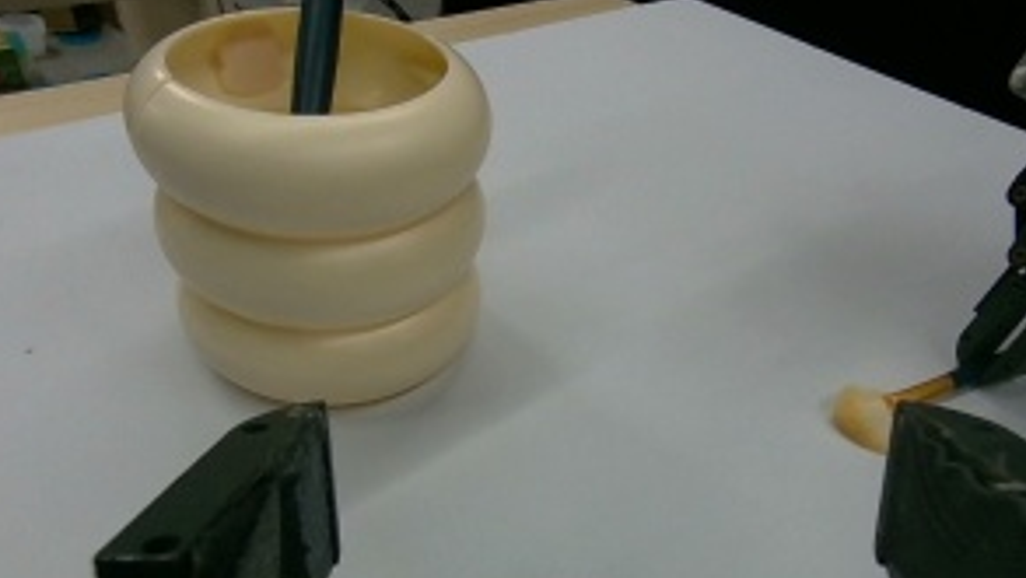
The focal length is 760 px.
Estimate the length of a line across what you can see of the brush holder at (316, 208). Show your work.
Actual size ≈ 9.5 cm
Edges: (155, 199), (484, 214)
Size in the image = sqrt((484 - 155)^2 + (214 - 199)^2) = 329 px
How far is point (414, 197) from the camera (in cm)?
20.8
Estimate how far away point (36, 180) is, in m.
0.334
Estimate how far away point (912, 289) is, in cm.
34.8
